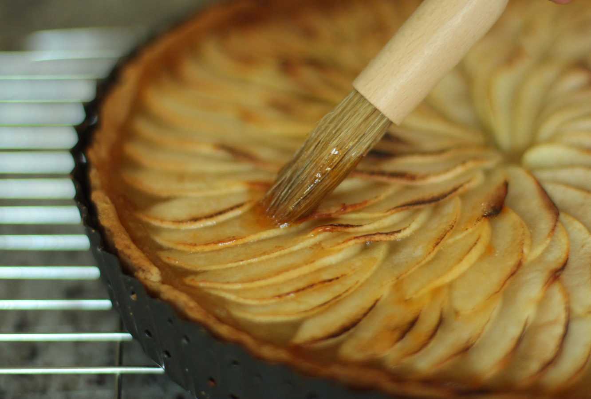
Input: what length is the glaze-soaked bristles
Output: roughly 39 millimeters
